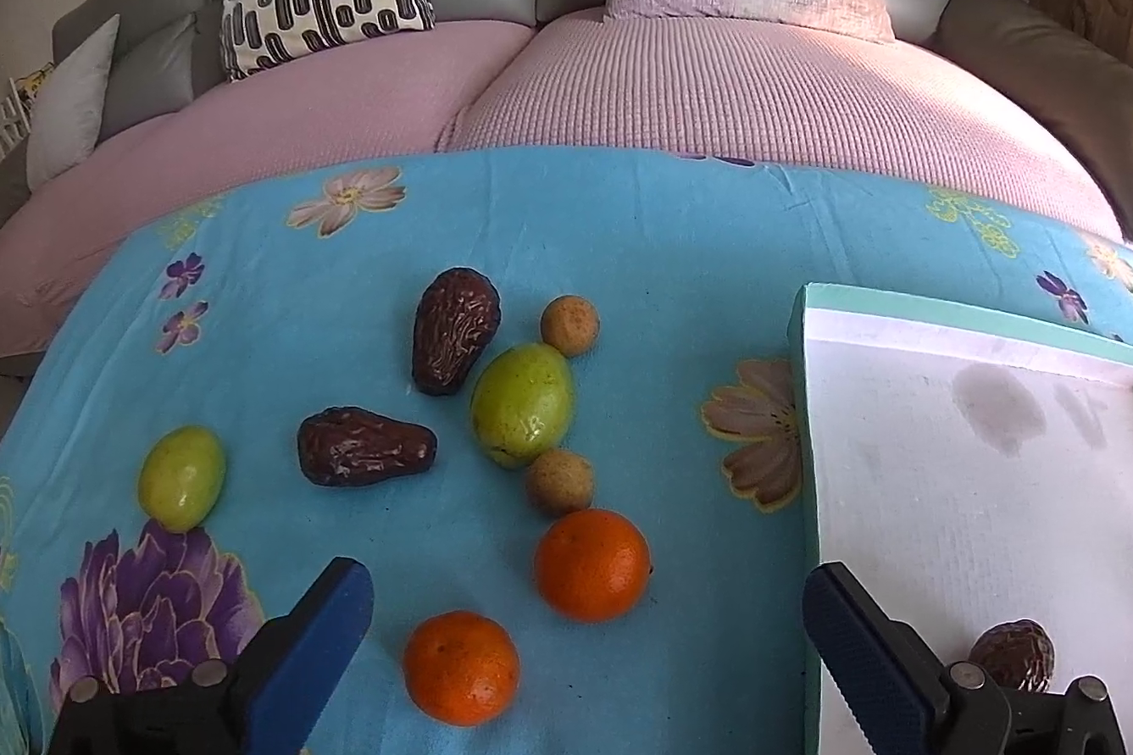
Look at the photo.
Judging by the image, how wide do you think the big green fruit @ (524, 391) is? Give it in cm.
4.2 centimetres.

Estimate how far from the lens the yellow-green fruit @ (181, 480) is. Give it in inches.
6.8 inches.

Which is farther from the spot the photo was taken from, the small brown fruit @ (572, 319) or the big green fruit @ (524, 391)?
The small brown fruit.

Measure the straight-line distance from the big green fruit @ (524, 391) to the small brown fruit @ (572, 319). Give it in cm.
4.7 centimetres.

